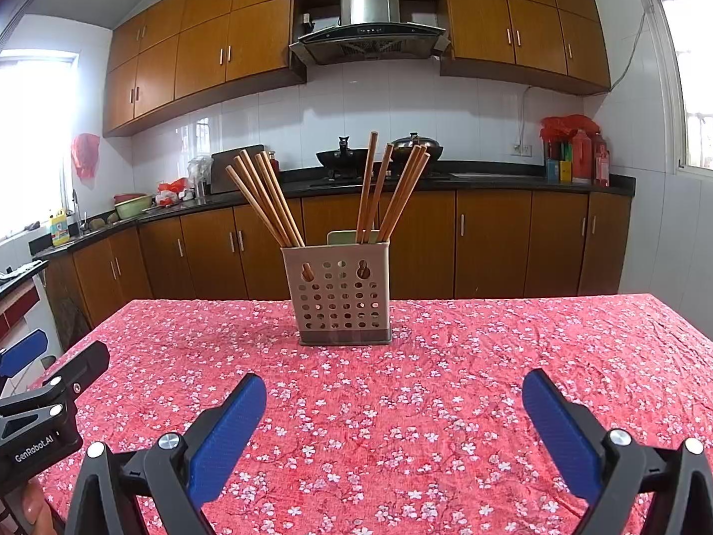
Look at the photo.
Edge to edge, the perforated utensil holder spans 12.6cm.
The chopstick at x=363, y=214 and the red floral cloth at x=394, y=473 are 26.2cm apart.
Of the chopstick at x=363, y=214 and the perforated utensil holder, the one farther from the camera is the perforated utensil holder.
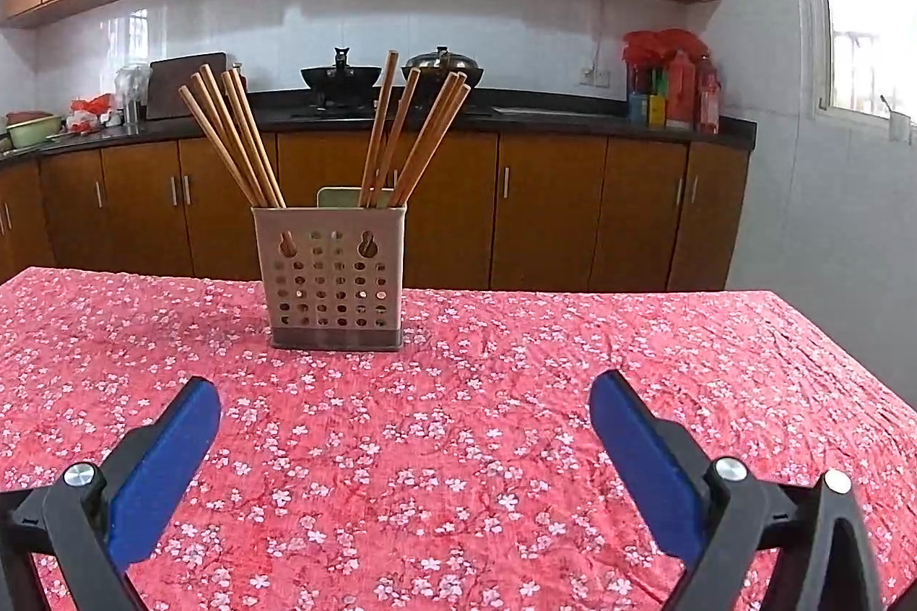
The red floral cloth at x=420, y=531 and the chopstick at x=376, y=140 are 27.7cm apart.
Of the chopstick at x=376, y=140 and the perforated utensil holder, the one farther from the camera is the perforated utensil holder.
